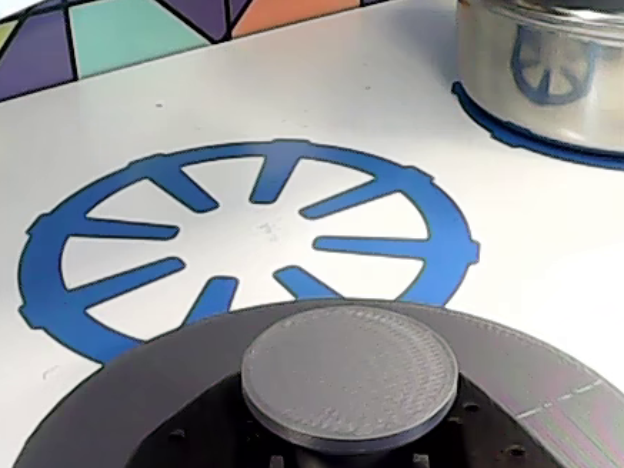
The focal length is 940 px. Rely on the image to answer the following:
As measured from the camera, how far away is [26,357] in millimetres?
163

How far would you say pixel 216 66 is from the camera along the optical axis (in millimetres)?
296

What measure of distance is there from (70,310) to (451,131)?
0.370 ft

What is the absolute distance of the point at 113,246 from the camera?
19.7cm

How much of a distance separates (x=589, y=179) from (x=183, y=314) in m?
0.101

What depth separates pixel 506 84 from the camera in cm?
22.7

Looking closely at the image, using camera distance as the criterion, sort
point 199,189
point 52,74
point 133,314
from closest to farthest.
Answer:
point 133,314 → point 199,189 → point 52,74

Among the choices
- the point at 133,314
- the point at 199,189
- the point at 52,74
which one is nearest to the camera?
the point at 133,314

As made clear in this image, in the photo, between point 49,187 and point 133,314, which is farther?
point 49,187

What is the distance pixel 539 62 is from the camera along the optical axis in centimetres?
21.5

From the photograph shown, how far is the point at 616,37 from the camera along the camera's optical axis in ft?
0.651

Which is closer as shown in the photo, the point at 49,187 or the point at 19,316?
the point at 19,316

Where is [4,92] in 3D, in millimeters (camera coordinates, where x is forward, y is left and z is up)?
(274, 91, 42)

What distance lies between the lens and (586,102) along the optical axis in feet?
0.697

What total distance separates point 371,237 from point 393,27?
149mm

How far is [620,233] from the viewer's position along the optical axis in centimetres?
19.2

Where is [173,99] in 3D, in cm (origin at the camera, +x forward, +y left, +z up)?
(27.2, 4.0, 3.9)

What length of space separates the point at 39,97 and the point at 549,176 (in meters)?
0.153

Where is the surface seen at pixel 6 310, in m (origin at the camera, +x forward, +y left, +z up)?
(0.177, 0.058, -0.015)

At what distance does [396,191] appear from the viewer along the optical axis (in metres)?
0.213

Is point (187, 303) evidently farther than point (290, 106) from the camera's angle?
No

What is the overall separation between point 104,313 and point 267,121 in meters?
0.095

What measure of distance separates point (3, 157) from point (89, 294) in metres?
0.078
